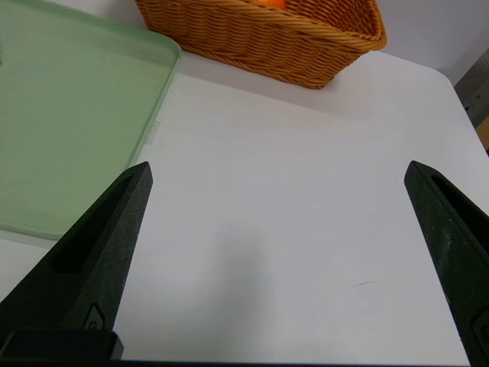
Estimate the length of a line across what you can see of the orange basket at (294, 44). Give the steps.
Physical span ≈ 22.8 cm
Edges: (179, 44), (385, 44)
Apparent span = 385 − 179 = 206 px
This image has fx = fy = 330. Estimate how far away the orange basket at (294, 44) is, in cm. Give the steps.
Depth = focal length × physical span ÷ apparent span = 330 × 22.8 ÷ 206 = 36.5 cm
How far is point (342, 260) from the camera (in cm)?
27.1
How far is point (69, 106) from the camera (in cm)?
29.5
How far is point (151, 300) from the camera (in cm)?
21.5
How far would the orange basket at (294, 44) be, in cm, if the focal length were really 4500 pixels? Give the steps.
Depth = focal length × physical span ÷ apparent span = 4500 × 22.8 ÷ 206 = 498.1 cm
